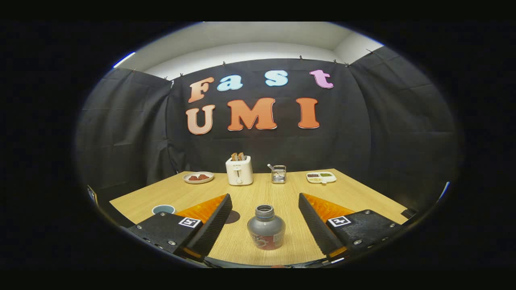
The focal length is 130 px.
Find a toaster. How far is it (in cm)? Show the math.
Location: (239, 168)
Opposite edges: (227, 172), (252, 169)
Span in the image = sqrt((252 - 227)^2 + (172 - 169)^2) = 25 px
Actual span ≈ 14.8 cm
Distance = focal length * actual span / span in the image = 130 * 14.8 / 25 = 77.0 cm
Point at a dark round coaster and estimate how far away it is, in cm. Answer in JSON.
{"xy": [234, 216], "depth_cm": 41.5}
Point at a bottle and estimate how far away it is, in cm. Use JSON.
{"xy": [266, 224], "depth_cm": 17.0}
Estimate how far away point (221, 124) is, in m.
0.966
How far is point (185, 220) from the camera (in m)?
0.068
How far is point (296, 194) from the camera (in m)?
0.583
